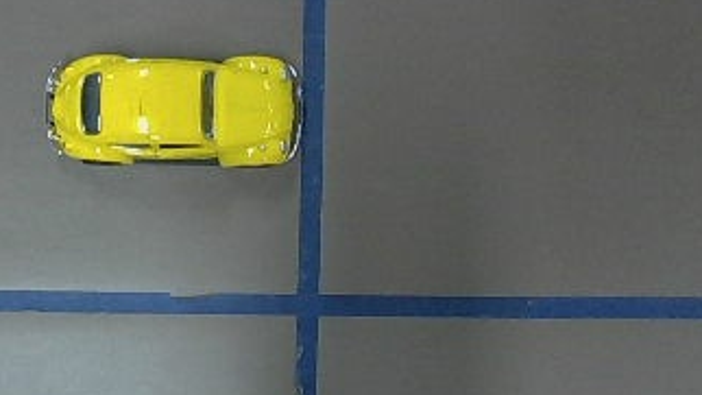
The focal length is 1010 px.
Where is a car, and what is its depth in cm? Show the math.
Position in the image: (120, 110)
Endpoints: (46, 110), (299, 110)
Size in pixels = 299 - 46 = 253 px
Actual size: about 11.1 cm
Depth = focal length * actual size / size in pixels = 1010 * 11.1 / 253 = 44.3 cm
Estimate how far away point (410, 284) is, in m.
0.468
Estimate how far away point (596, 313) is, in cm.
46.8
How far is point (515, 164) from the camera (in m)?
0.462
